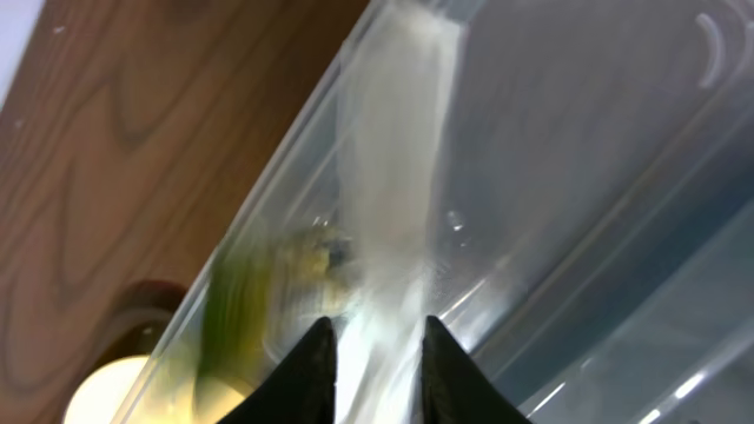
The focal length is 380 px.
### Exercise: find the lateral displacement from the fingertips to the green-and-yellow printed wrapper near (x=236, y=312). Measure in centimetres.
Left 8.6 cm.

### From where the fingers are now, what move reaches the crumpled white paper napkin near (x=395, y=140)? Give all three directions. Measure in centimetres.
Right 1.1 cm, up 2.1 cm, forward 12.6 cm.

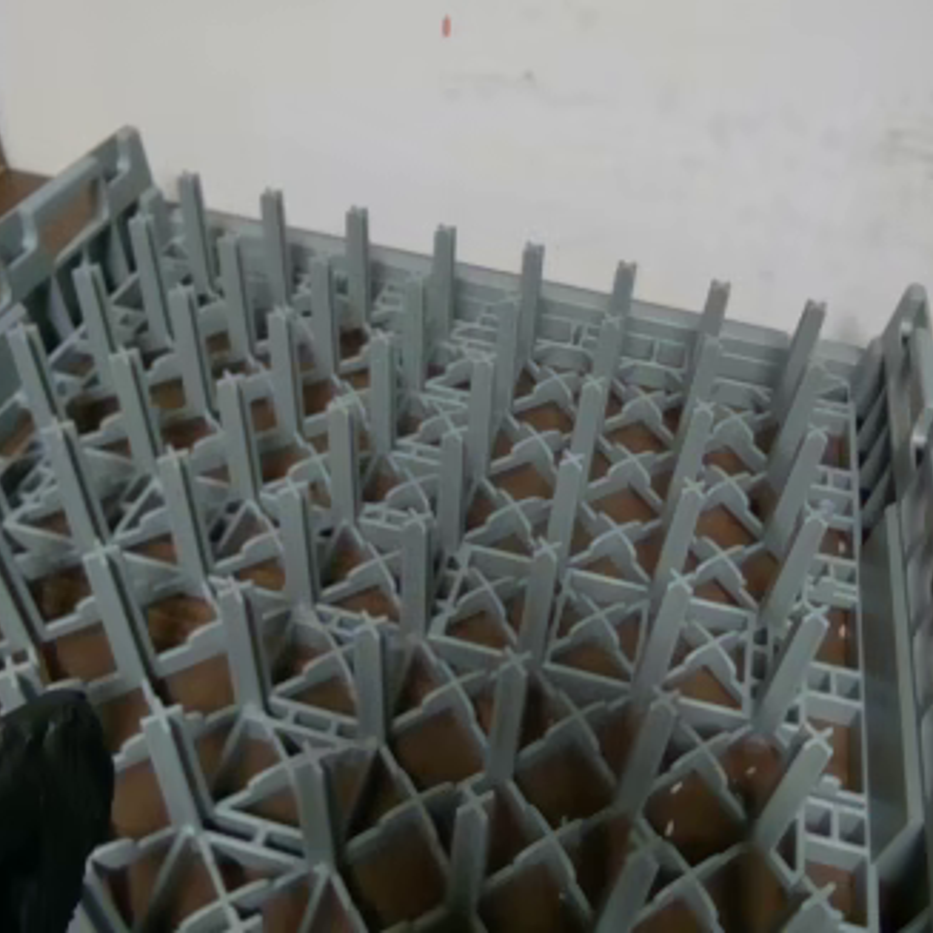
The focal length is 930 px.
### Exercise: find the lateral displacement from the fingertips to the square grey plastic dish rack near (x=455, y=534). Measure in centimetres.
Left 3.2 cm.

